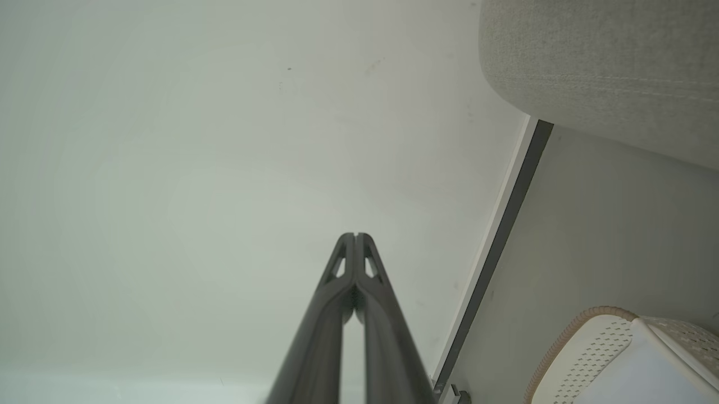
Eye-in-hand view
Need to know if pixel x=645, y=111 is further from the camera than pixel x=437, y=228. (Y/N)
N
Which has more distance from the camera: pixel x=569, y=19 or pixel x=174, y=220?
pixel x=174, y=220
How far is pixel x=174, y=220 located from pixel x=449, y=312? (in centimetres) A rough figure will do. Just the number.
82
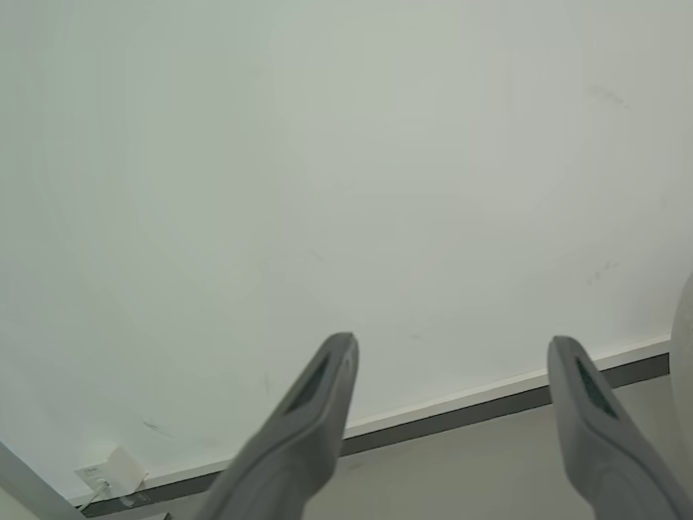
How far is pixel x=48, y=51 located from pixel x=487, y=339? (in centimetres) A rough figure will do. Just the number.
67
